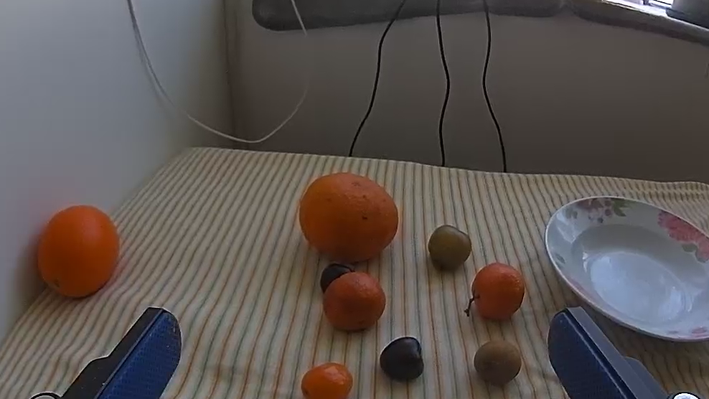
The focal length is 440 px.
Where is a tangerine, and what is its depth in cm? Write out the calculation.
Pixel: (346, 215)
Edge pixels: (304, 193), (390, 241)
Span in pixels = √((390 - 304)² + (241 - 193)²) = 98 px
True span ≈ 7.2 cm
Depth = focal length × true span / span in pixels = 440 × 7.2 / 98 = 32.3 cm
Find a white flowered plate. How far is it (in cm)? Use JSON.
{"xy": [646, 268], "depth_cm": 30.9}
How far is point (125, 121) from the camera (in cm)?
38.1
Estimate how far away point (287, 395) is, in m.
0.22
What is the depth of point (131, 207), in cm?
37.8
